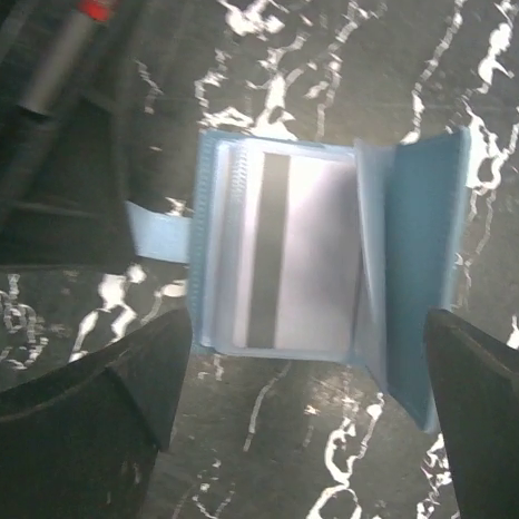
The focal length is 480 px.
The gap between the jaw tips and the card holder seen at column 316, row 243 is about 7.9 cm.
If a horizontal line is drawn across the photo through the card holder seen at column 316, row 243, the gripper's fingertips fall below it.
